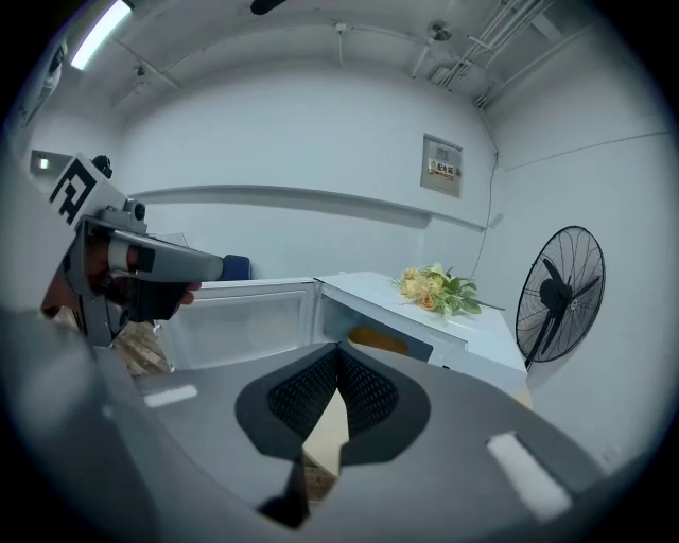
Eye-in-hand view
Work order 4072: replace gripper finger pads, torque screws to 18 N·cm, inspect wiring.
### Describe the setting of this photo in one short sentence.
It is an indoor room with plain white walls and exposed pipes along the ceiling.

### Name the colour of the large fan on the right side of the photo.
Black

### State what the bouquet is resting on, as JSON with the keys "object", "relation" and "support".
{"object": "bouquet", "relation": "on", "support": "white cabinet-like appliance"}

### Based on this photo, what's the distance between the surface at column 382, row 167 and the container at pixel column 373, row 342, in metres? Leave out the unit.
1.34

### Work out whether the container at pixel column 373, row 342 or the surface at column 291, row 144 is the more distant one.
surface at column 291, row 144

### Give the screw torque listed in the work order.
18 N·cm

